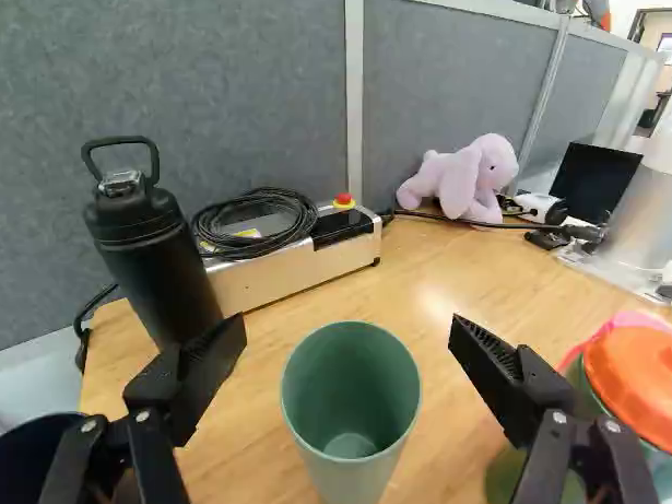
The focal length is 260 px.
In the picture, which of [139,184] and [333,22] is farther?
[333,22]

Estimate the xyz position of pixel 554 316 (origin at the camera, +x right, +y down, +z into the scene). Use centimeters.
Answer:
(35.1, 10.4, 39.5)

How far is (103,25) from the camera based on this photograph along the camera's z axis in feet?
1.15

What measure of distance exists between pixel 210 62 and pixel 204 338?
0.46 meters

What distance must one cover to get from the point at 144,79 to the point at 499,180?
2.230ft

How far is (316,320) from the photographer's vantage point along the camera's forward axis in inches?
16.09

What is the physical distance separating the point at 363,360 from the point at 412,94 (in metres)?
0.66

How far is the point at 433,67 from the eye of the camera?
2.080 feet

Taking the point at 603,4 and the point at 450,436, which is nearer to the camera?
the point at 450,436

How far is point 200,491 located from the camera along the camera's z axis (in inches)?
9.40

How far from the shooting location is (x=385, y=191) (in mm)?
745

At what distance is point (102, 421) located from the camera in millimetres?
103

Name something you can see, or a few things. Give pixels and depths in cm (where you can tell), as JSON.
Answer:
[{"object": "green cup", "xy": [353, 408], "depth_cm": 25.0}, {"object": "red button", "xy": [344, 199], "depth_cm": 52.2}, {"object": "coiled black cable", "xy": [250, 223]}, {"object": "black bottle", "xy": [152, 261], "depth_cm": 23.0}, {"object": "box", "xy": [284, 274], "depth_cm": 42.2}]

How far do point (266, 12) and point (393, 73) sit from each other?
290 millimetres

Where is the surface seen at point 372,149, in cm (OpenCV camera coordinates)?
(9.1, -25.5, 65.3)

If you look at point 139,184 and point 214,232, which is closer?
point 139,184

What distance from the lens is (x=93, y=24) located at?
0.34 m

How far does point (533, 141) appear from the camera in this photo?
1.06 m
